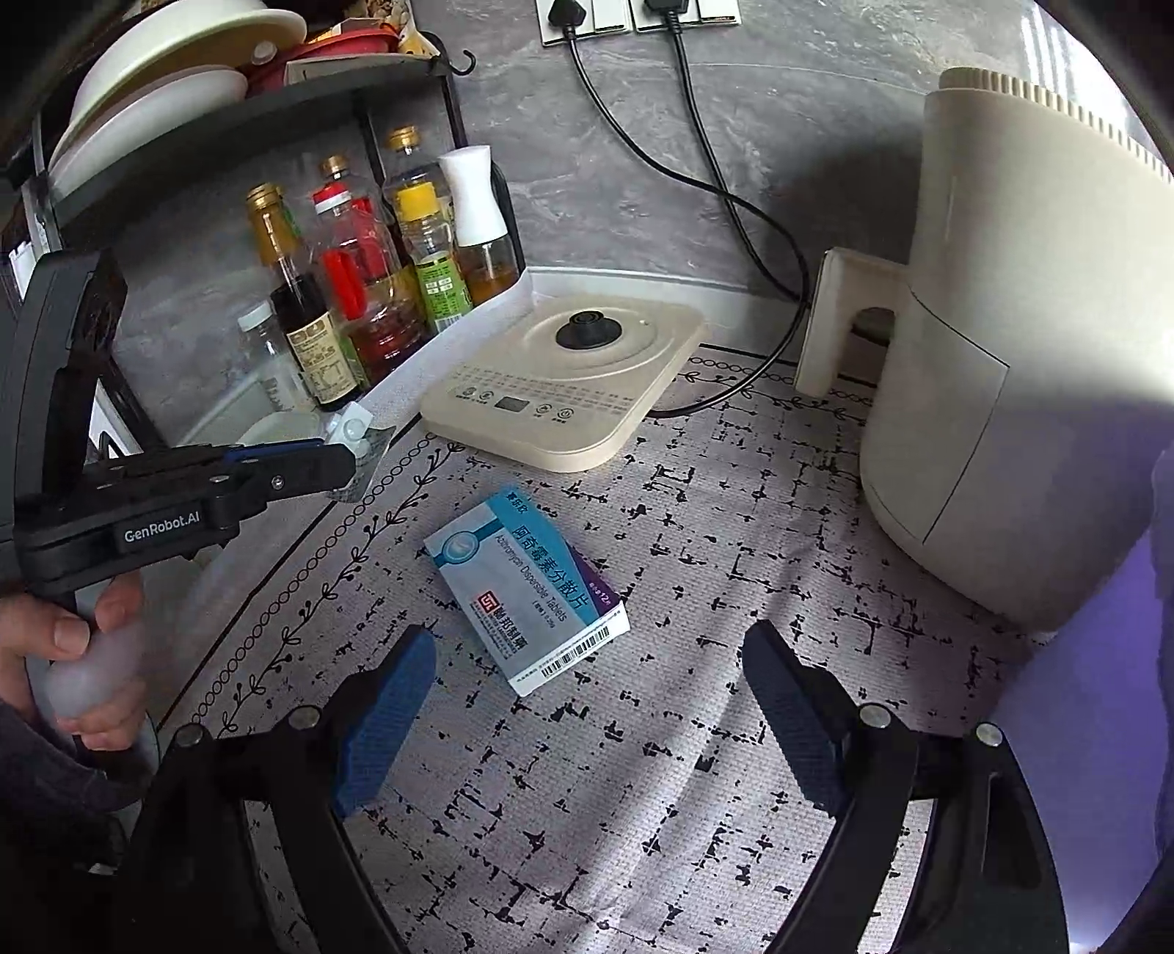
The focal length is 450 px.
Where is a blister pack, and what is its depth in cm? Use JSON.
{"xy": [356, 434], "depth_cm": 18.4}
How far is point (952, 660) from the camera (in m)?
0.168
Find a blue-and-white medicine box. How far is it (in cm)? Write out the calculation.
Pixel: (533, 588)
Opposite edges: (469, 620), (576, 552)
Apparent size = √((576 − 469)² + (620 − 552)²) = 127 px
Actual size ≈ 6.3 cm
Depth = focal length × actual size / apparent size = 450 × 6.3 / 127 = 22.3 cm
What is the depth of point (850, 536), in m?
0.232
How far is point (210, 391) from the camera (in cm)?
36.1
